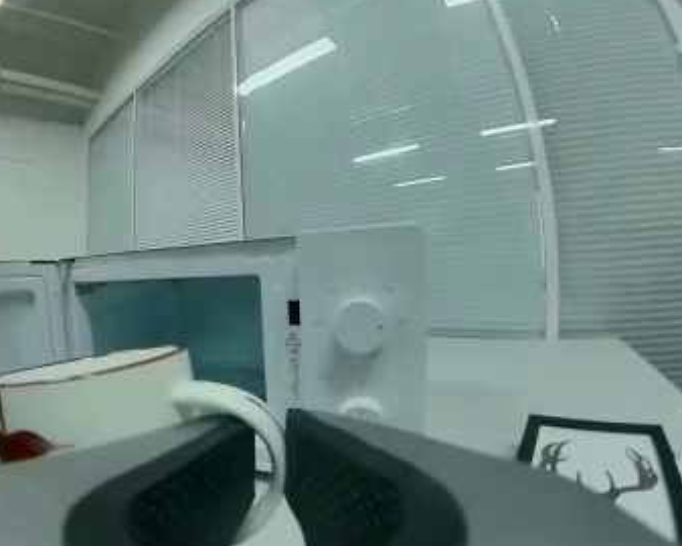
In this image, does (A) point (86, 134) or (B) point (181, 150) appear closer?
(B) point (181, 150)

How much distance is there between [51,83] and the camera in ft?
5.473

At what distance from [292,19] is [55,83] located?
8.167 feet

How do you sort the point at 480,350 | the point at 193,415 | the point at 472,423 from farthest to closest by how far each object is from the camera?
the point at 480,350 → the point at 472,423 → the point at 193,415

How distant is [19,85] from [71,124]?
723 millimetres

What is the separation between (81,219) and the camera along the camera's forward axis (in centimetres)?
225.8

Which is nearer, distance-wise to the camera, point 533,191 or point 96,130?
point 533,191

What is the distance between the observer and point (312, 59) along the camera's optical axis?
3.417 ft

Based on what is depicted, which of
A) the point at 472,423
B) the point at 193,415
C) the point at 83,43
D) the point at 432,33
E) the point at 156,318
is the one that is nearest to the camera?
the point at 193,415

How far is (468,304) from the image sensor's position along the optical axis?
0.872m

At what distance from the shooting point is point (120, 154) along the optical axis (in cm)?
184.4

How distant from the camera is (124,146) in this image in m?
1.812

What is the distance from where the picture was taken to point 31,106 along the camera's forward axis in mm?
1788

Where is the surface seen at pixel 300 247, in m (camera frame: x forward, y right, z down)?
(0.237, -0.031, -0.020)

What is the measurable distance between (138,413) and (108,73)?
11.019ft

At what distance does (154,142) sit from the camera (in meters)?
1.599

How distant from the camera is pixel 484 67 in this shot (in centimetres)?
79.0

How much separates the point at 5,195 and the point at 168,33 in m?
2.090

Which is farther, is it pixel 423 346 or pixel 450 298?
pixel 450 298

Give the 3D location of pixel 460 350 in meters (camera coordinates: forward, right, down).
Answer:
(0.749, 0.297, 0.190)

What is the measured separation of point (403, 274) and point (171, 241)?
1662mm

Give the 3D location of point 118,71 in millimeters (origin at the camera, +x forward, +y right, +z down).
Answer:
(1860, -1821, -1764)

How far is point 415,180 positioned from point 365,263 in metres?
0.772
